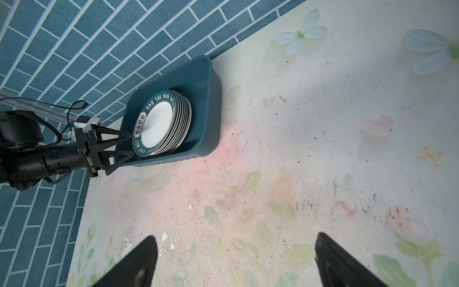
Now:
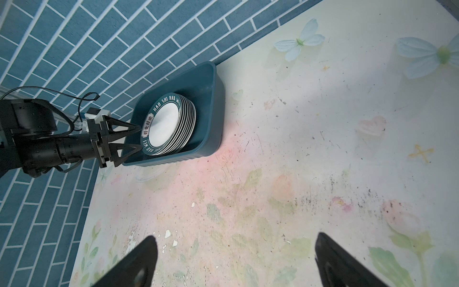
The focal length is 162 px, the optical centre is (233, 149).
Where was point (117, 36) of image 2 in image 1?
[105, 27]
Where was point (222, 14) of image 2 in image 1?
[218, 3]
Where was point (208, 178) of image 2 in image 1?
[205, 179]
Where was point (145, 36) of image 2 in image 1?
[135, 28]
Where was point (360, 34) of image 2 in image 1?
[365, 25]
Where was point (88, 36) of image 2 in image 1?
[73, 27]
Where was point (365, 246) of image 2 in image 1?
[370, 254]
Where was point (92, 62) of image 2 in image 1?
[79, 56]
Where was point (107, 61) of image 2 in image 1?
[95, 55]
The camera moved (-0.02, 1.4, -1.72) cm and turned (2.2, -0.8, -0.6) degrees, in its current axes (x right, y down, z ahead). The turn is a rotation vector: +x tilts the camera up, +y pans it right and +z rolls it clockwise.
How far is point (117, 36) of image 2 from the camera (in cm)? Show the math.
In image 1: (105, 27)
Lens distortion: small, but non-square pixels can throw off triangulation
Estimated depth ~ 45.6 cm
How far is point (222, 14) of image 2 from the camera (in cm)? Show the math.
In image 1: (218, 3)
Lens distortion: small, but non-square pixels can throw off triangulation
Estimated depth ~ 42.9 cm
